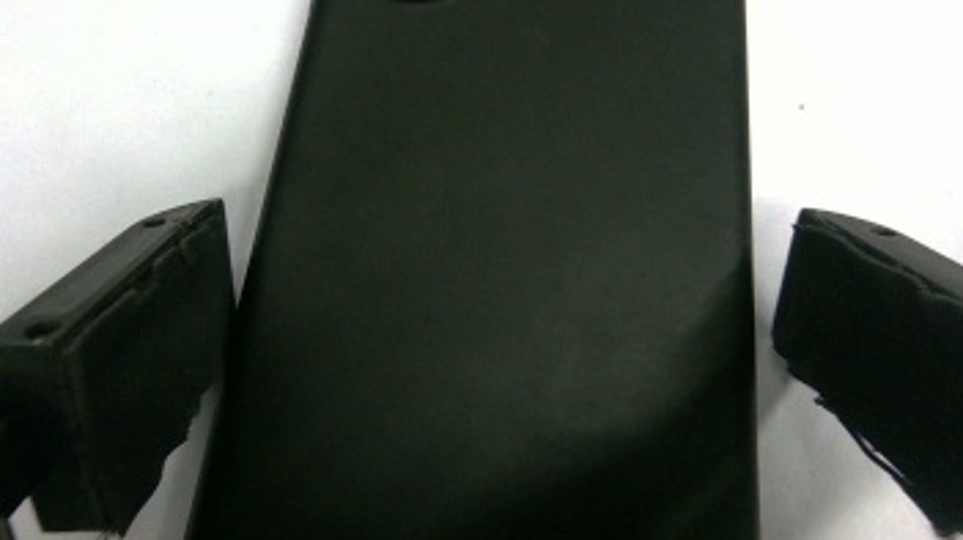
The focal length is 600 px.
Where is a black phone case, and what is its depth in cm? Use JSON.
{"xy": [486, 387], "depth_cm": 8.2}
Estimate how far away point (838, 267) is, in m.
0.075
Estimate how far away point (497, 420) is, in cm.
8.1
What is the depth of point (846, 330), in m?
0.074
